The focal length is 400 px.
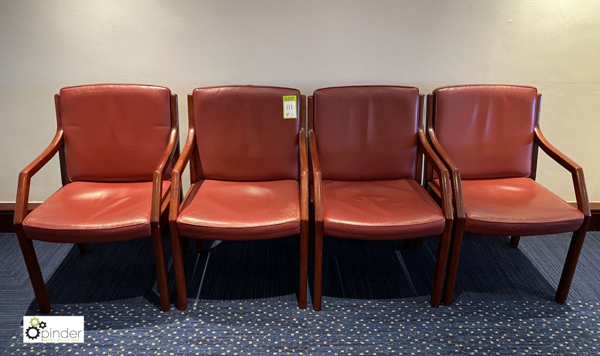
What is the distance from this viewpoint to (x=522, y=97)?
6.91 ft

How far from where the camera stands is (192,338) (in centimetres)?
172

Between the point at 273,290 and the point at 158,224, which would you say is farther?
the point at 273,290

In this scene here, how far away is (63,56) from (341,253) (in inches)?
76.2

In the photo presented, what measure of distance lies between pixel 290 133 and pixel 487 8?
1.29 m

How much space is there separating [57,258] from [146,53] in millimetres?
1266

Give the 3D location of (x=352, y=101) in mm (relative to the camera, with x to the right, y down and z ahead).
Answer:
(275, -398, 2078)

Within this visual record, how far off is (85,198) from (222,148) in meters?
0.69

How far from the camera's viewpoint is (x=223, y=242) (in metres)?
2.46

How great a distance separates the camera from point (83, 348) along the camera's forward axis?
1.67m

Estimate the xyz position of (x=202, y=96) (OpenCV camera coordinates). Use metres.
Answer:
(-0.50, -0.42, 2.03)

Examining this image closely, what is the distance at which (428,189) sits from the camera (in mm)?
2105

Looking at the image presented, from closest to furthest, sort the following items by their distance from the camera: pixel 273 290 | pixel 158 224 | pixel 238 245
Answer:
pixel 158 224 → pixel 273 290 → pixel 238 245

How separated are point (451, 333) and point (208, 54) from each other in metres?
1.88

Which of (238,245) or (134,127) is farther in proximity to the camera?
(238,245)

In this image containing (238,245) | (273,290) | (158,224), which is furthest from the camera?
(238,245)

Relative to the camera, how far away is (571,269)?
1.87m

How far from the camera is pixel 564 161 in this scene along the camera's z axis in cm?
192

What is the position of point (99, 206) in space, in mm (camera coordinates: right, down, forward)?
(-912, 131, 1812)

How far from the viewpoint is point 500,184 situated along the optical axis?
208 centimetres

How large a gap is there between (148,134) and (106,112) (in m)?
0.24

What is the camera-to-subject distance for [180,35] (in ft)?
7.21

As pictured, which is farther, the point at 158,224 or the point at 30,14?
the point at 30,14
